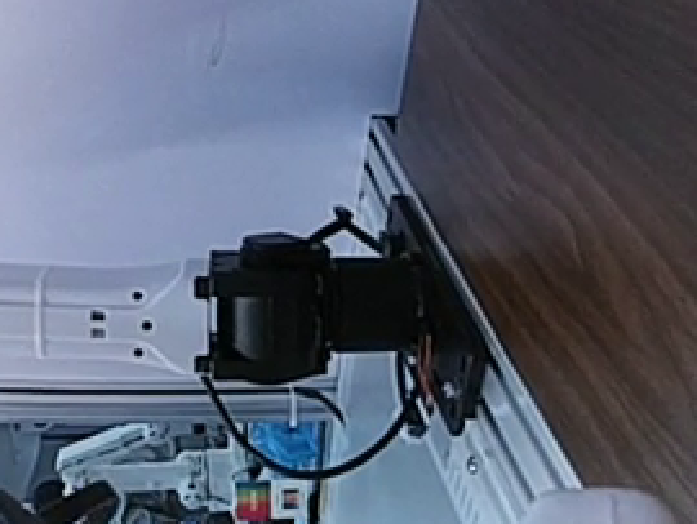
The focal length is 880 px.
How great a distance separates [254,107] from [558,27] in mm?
361

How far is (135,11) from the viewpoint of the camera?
657 mm

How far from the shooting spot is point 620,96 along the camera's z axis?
346mm

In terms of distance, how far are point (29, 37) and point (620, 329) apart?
517mm

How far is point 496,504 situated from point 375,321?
14.6 cm

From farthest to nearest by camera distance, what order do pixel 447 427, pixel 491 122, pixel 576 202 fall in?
pixel 447 427 > pixel 491 122 > pixel 576 202

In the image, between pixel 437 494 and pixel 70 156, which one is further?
pixel 70 156

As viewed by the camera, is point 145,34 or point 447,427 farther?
point 145,34

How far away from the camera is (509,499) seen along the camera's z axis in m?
0.46

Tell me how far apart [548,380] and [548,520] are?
350mm

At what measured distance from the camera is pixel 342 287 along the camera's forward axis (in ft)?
1.82

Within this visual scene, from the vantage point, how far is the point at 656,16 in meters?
0.32

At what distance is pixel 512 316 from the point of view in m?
0.46

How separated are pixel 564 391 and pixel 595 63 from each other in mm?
153

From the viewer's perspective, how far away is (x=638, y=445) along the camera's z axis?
0.33m

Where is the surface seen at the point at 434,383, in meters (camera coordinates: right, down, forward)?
(0.054, 0.077, 0.550)

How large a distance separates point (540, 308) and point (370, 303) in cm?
15.7

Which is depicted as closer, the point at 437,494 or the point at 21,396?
the point at 437,494

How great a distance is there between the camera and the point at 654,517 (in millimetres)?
77

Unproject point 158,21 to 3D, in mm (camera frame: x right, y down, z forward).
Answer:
(-153, -184, 664)

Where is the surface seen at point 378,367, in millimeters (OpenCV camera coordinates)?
(24, 87, 724)

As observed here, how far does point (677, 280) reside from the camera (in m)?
0.31

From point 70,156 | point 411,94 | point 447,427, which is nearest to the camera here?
point 447,427
